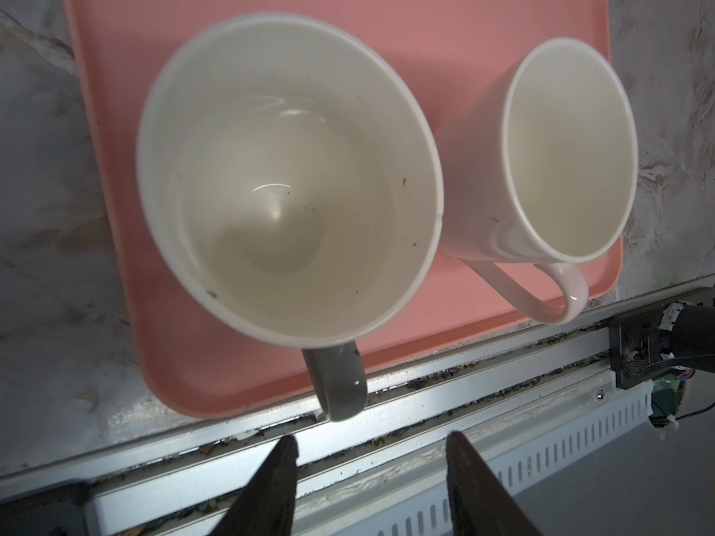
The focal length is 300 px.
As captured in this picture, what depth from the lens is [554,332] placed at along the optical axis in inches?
10.40

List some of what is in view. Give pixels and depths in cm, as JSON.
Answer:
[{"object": "grey cup", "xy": [290, 181], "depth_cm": 15.4}, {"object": "pink cup", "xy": [568, 148], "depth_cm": 15.0}, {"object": "tray", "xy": [434, 28], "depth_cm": 21.3}]

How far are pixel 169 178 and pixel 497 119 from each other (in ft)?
0.342

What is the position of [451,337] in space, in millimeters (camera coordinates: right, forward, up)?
(69, 216, -48)

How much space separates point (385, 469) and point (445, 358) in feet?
0.272

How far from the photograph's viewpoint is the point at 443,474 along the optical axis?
21.7 cm

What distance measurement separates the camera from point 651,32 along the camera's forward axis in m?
0.308

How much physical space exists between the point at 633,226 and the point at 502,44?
0.223m

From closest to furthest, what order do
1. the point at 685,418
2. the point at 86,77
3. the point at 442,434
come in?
the point at 86,77 < the point at 442,434 < the point at 685,418

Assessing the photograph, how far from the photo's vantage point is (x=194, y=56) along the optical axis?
7.2cm

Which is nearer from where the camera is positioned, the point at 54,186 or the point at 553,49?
the point at 553,49

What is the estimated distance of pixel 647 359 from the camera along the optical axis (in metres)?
0.291

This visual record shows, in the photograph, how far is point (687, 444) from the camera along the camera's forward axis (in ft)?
1.136

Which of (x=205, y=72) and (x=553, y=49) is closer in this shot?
(x=205, y=72)

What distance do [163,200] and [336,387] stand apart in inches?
2.76

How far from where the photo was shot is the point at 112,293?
0.498 feet

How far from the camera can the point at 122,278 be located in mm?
143

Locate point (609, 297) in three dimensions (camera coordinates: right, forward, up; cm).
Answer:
(25.4, 29.0, -2.8)
